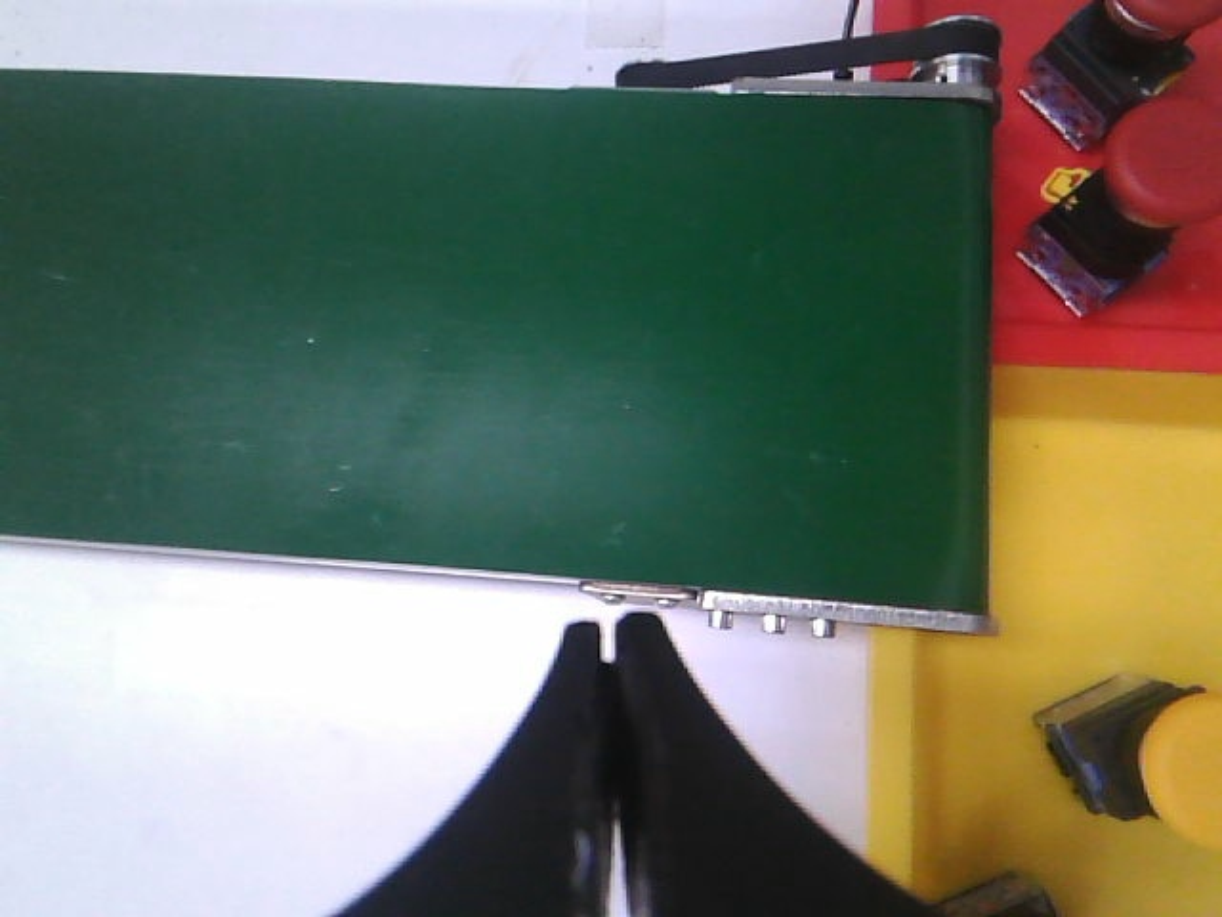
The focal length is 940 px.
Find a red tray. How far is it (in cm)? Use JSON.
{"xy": [1165, 325], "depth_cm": 32.6}
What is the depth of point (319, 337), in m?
0.28
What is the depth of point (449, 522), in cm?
26.7
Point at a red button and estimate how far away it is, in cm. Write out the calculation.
Position in the image: (1165, 148)
Opposite edges: (1163, 98), (1163, 226)
Size in pixels = 226 - 98 = 128 px
Physical size: about 3.6 cm
Distance = focal length * physical size / size in pixels = 940 * 3.6 / 128 = 26.4 cm
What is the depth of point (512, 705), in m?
0.33
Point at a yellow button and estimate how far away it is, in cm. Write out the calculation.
Position in the image: (1180, 746)
Opposite edges: (1180, 700), (1180, 833)
Size in pixels = 833 - 700 = 133 px
Physical size: about 3.2 cm
Distance = focal length * physical size / size in pixels = 940 * 3.2 / 133 = 22.6 cm
